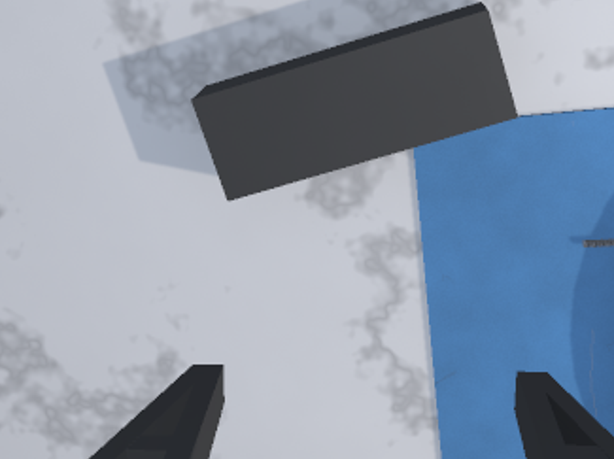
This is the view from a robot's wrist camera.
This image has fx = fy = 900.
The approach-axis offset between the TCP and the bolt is 21cm.
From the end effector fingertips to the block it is 20cm.
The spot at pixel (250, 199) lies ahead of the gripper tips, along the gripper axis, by 22cm.
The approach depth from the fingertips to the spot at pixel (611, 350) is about 22cm.
